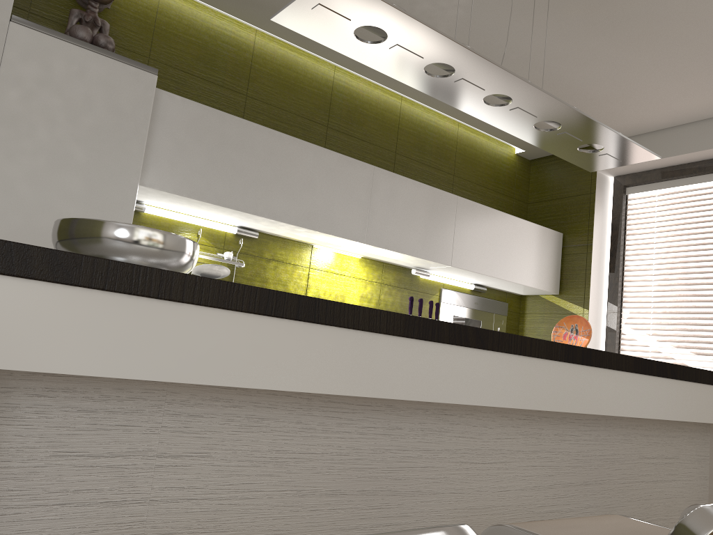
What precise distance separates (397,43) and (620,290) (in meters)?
2.86

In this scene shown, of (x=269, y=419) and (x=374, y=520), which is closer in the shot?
(x=269, y=419)

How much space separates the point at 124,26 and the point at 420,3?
1.38 metres

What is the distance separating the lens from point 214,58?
316cm

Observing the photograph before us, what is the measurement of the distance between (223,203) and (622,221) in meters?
2.77

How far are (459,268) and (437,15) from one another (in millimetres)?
1435

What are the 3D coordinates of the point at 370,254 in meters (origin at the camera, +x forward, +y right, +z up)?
(3.56, 0.08, 0.07)

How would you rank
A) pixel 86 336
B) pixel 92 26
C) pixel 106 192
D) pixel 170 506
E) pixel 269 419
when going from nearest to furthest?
pixel 86 336 → pixel 170 506 → pixel 269 419 → pixel 106 192 → pixel 92 26

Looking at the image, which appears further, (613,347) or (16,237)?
(613,347)

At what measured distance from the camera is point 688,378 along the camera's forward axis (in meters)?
2.23

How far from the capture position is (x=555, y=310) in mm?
4270

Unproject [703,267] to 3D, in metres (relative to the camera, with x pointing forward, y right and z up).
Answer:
(3.72, 2.09, 0.00)

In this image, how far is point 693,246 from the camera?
12.3 m

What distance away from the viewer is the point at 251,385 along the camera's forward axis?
1191 mm

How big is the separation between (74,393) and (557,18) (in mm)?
2601

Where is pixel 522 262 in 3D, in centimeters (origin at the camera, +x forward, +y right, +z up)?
(403, 108, 3)

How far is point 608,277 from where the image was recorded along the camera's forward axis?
422cm

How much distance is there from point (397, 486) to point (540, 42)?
2337 mm

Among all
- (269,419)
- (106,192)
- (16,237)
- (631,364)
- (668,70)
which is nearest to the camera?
(269,419)

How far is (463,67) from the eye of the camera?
1997 millimetres

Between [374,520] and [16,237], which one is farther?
[16,237]

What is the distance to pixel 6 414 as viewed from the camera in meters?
1.12

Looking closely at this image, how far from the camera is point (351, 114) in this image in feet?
12.0
